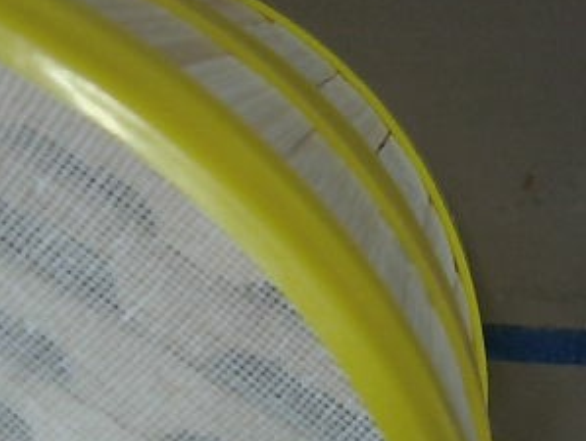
* **the point at 516,379 distance from lens:** 234 mm
* **the point at 173,18 distance from lens:** 135 mm
* **distance from the point at 430,306 to the point at 516,379:** 112 mm
* **closest between the point at 24,234 and the point at 430,306:** The point at 430,306
* **distance from camera to the point at 341,51:** 223 mm
* **estimated depth of the point at 498,418:** 237 mm
* **depth of the point at 212,116:** 112 mm
